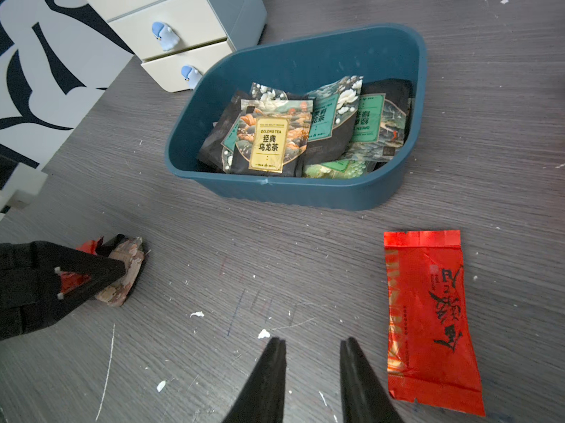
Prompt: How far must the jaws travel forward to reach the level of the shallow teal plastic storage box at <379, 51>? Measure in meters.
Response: 0.209 m or so.

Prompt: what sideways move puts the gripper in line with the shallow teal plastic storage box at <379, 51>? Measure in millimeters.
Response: 58 mm right to line up with the shallow teal plastic storage box at <379, 51>.

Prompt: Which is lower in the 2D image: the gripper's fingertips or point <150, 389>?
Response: Point <150, 389> is lower in the 2D image.

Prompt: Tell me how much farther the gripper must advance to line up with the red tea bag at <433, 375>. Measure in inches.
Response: 1.1 in or so.

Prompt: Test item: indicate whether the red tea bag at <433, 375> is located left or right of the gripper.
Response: Pretty sure it's right.

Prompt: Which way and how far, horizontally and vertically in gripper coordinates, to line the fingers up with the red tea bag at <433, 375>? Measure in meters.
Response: Aligning the claw with the red tea bag at <433, 375> in the gripper's own frame takes 0.072 m right and 0.064 m down.

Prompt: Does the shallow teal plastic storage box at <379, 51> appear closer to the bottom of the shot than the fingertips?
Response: No.

